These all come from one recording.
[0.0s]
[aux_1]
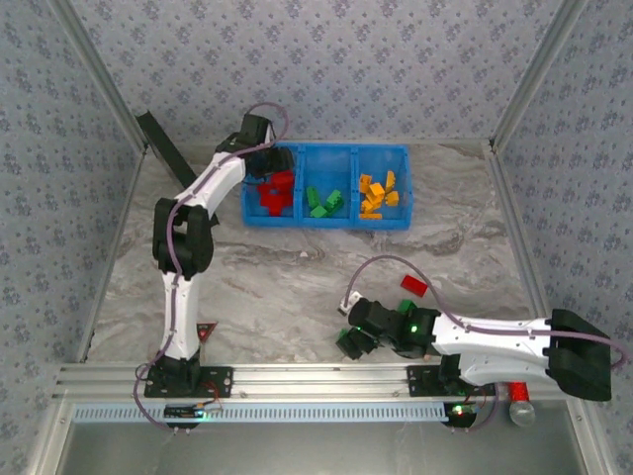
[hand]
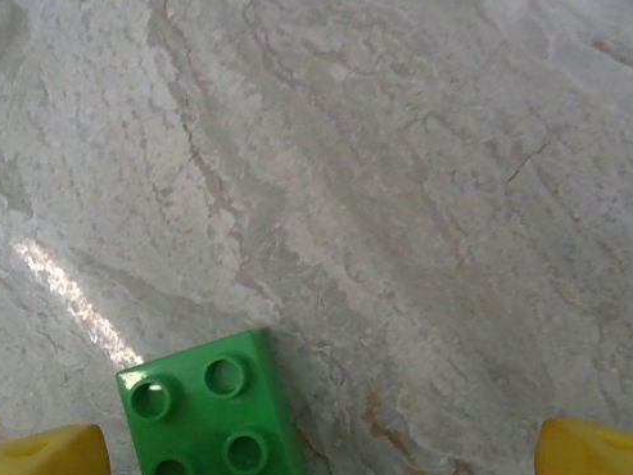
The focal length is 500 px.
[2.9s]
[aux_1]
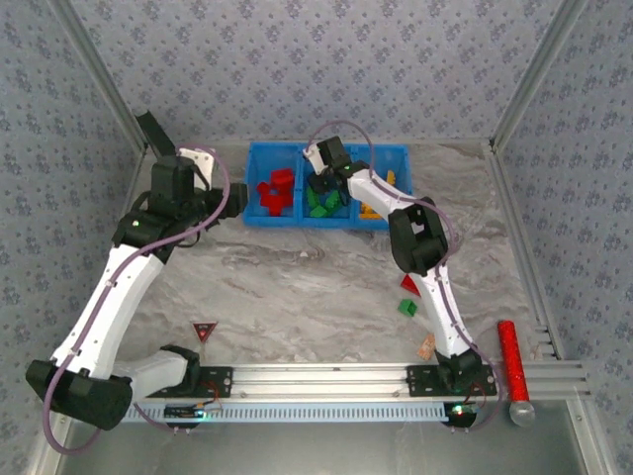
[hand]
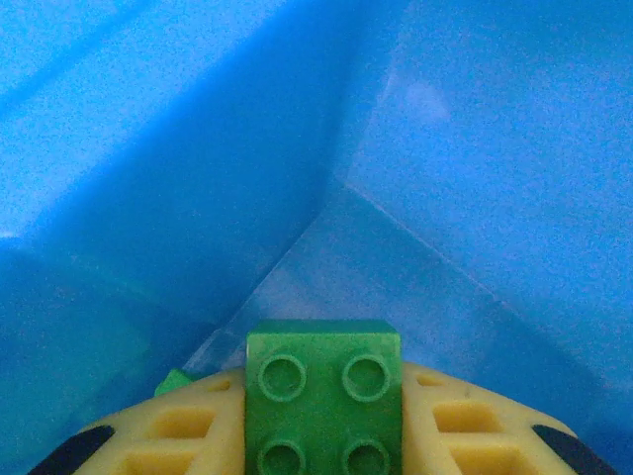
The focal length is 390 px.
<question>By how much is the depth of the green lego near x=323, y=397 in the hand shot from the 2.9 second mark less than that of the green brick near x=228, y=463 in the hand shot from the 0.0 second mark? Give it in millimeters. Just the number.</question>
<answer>24</answer>
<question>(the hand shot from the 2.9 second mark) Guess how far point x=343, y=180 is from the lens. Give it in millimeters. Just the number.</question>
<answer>144</answer>
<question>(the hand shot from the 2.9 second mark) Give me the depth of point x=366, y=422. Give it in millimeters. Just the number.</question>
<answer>76</answer>
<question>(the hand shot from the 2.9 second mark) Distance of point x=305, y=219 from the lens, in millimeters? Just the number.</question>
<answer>133</answer>
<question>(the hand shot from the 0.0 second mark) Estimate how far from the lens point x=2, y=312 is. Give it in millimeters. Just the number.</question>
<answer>130</answer>
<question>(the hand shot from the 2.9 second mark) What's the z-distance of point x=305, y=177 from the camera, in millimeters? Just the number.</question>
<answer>100</answer>
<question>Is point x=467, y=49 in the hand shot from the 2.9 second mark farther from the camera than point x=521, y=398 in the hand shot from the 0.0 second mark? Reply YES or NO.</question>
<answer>NO.</answer>
